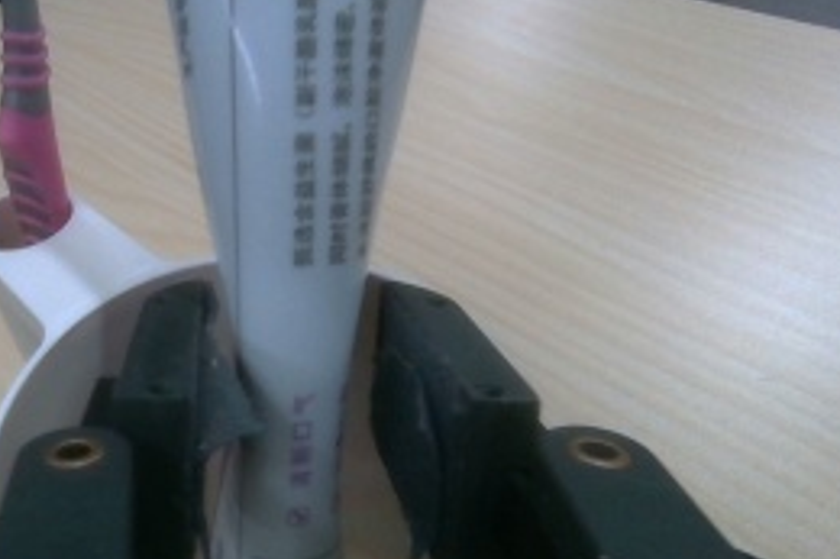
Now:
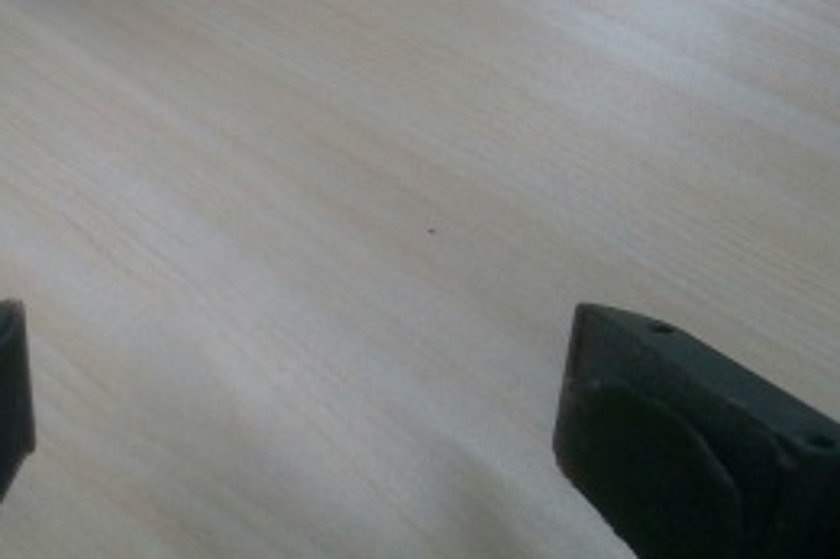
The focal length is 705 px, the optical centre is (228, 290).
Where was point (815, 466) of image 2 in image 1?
on the gripper
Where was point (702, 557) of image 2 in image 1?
on the gripper
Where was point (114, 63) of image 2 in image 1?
out of view
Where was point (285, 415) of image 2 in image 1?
out of view
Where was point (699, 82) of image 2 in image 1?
out of view
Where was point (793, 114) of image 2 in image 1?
out of view
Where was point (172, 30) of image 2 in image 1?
out of view
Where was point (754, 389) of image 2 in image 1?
on the gripper
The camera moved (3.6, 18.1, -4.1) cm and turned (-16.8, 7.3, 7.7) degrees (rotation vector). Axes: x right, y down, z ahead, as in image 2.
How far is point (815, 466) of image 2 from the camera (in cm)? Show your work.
In image 1: it moves with the camera, so can't triangulate
Depth by eye ≈ 6.2 cm
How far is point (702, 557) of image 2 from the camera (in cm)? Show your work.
In image 1: it moves with the camera, so can't triangulate
Depth by eye ≈ 7.2 cm
